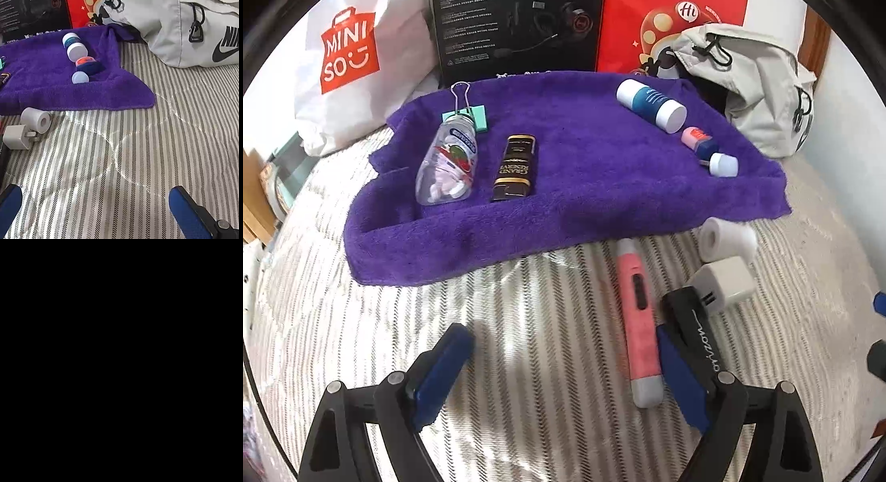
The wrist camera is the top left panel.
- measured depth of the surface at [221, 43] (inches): 9.9
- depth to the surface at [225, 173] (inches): 6.9
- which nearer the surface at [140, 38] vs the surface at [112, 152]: surface at [112, 152]
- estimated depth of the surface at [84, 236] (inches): 5.2
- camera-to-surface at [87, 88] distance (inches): 8.3
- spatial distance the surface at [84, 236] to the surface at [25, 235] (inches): 2.5
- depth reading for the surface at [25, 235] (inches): 5.0
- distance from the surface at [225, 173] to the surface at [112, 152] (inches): 5.6
